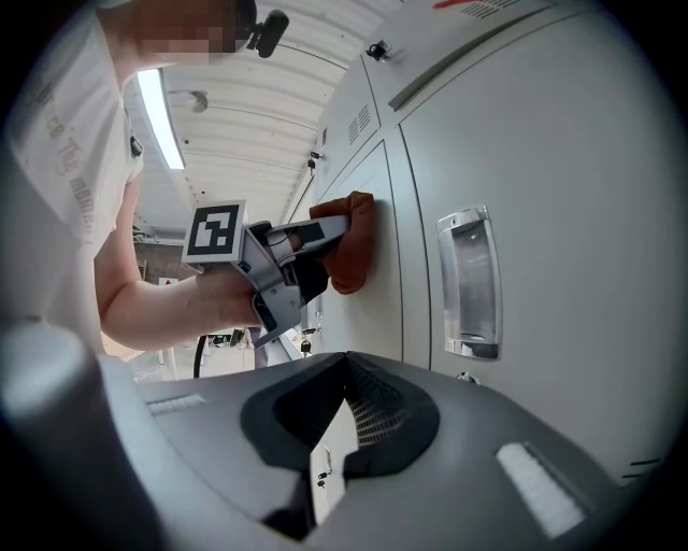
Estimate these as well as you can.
When point [297, 215] and point [321, 373] are compared by camera distance, the farther is point [297, 215].
The camera's distance to point [323, 295] comes out to 33.9cm.
When point [282, 316] and point [364, 309] are compared by camera distance, the farther is point [364, 309].
